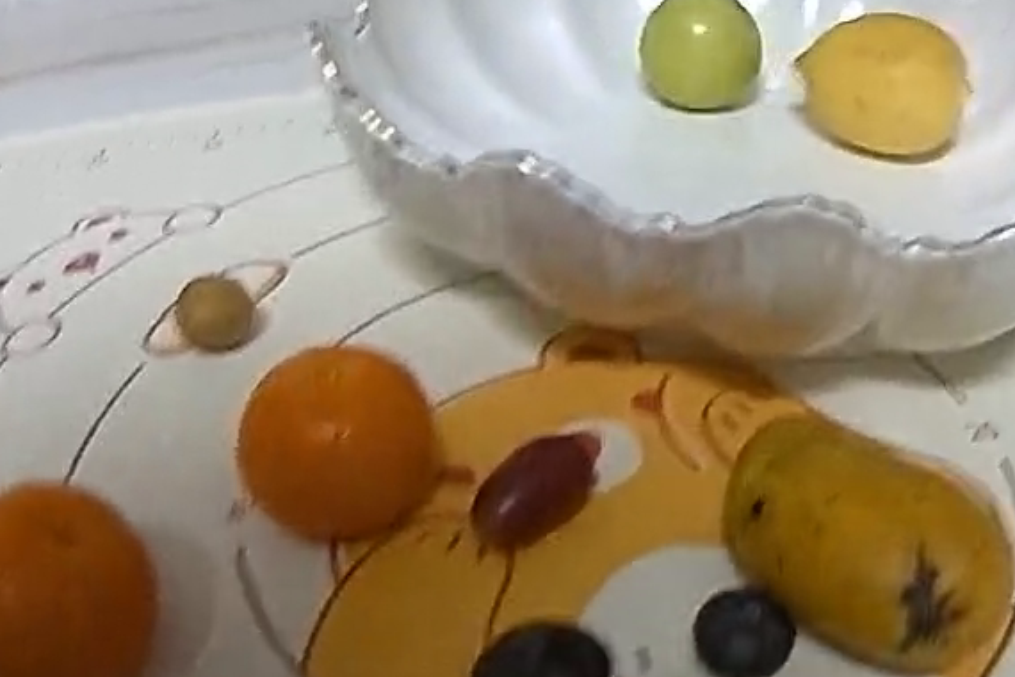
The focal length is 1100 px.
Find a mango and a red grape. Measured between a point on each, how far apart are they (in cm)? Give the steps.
Mango: pixel (866, 563), depth ≈ 20.8 cm
Red grape: pixel (536, 489), depth ≈ 24.7 cm
Difference in the image plane ≈ 6.8 cm
Depth difference = 24.7 − 20.8 = 3.9 cm
Distance = √(difference in the image plane² + depth difference²) = √(6.8² + 3.9²) = 7.8 cm
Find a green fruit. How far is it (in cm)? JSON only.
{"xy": [700, 47], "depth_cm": 39.2}
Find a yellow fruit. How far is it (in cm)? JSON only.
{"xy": [884, 82], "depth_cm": 36.3}
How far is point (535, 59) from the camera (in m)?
0.41
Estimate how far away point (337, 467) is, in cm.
23.2
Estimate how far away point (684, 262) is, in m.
0.24
